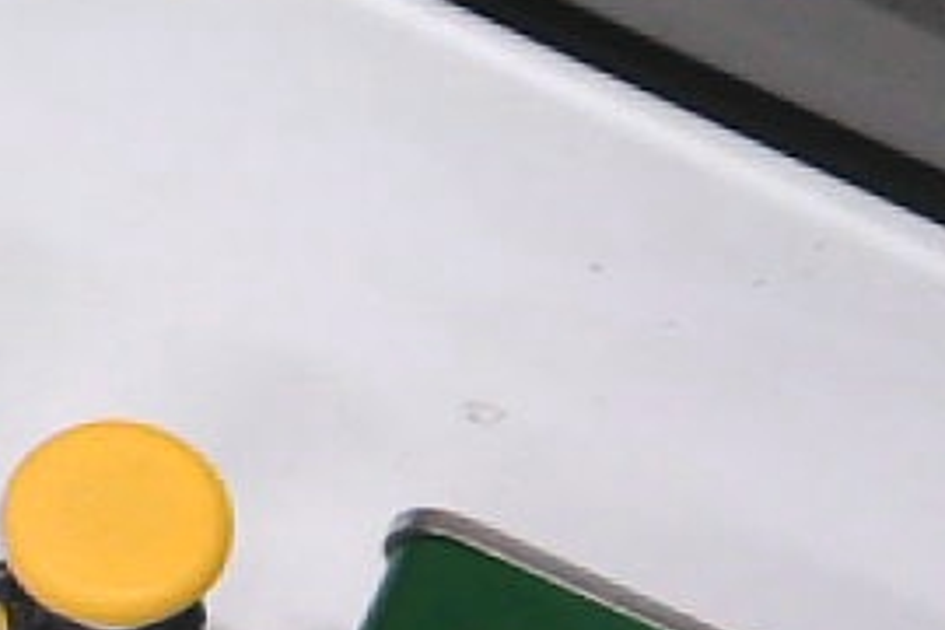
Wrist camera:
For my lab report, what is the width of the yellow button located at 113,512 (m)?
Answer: 0.037 meters
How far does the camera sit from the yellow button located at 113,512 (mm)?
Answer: 282 millimeters
